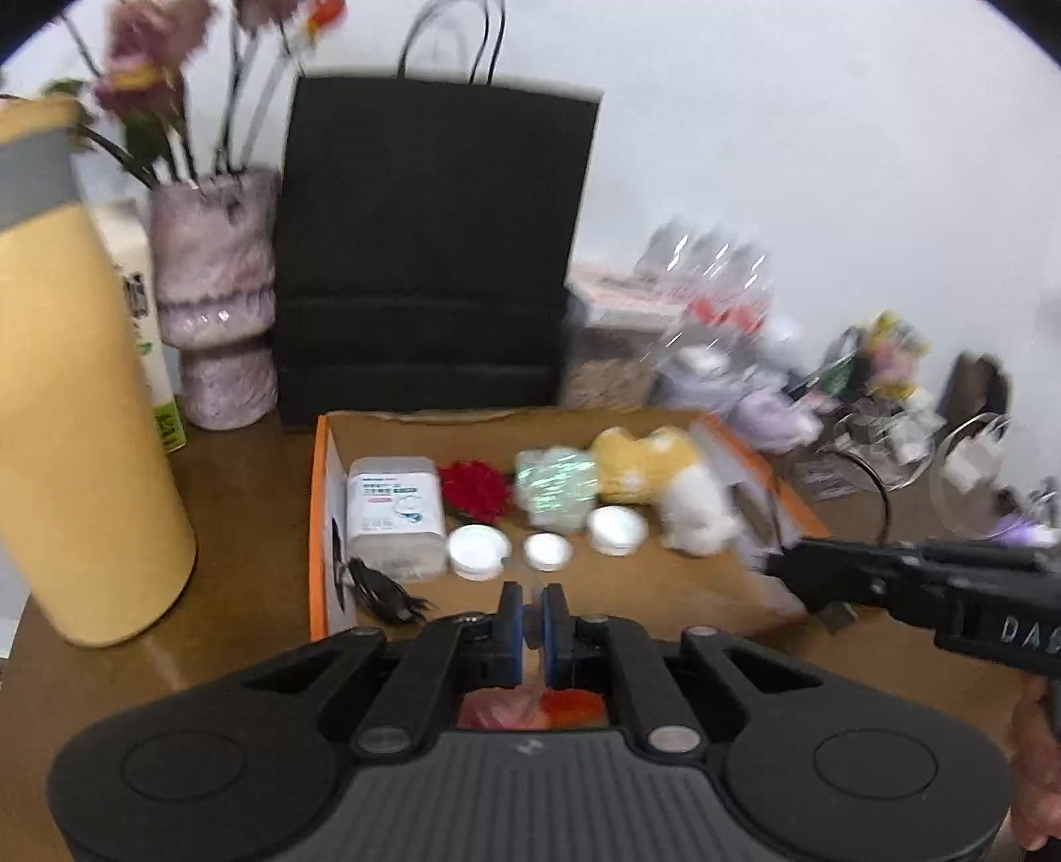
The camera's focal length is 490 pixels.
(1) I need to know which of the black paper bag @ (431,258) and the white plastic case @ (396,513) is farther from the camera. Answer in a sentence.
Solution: As for the black paper bag @ (431,258) and the white plastic case @ (396,513), the farther away is the black paper bag.
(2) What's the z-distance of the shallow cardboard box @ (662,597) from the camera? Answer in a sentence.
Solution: The range from the camera to the shallow cardboard box @ (662,597) is 33.9 centimeters.
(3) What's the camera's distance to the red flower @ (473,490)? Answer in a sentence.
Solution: The red flower @ (473,490) appears at a camera distance of 35.4 centimeters.
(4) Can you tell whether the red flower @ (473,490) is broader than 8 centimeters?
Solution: No.
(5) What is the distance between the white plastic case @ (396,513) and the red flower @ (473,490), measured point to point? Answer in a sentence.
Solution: The actual distance between the white plastic case @ (396,513) and the red flower @ (473,490) is close to 6.9 centimeters.
